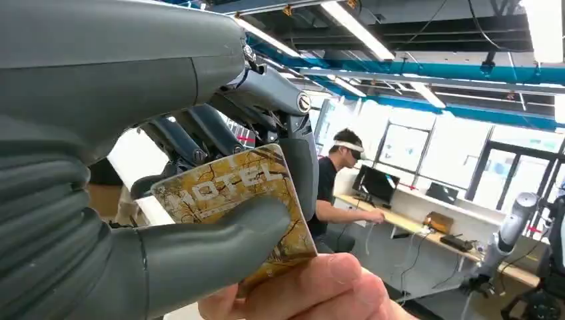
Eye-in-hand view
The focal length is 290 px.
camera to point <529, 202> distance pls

4.9 feet

